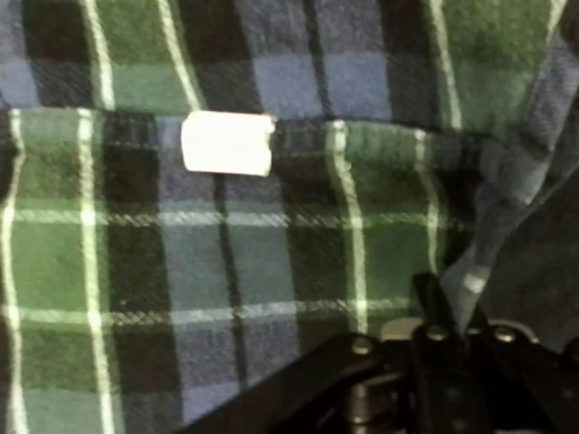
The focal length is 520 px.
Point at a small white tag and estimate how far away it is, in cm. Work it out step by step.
Pixel: (223, 136)
Endpoints: (181, 140), (268, 146)
Size in the image = sqrt((268 - 181)^2 + (146 - 140)^2) = 87 px
Physical size: about 2.6 cm
Distance from the camera = focal length * physical size / size in the image = 520 * 2.6 / 87 = 15.5 cm
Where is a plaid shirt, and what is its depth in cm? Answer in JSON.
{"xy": [166, 276], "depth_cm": 15.8}
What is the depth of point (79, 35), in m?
0.146
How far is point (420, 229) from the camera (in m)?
0.162
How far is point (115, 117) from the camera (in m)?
0.152
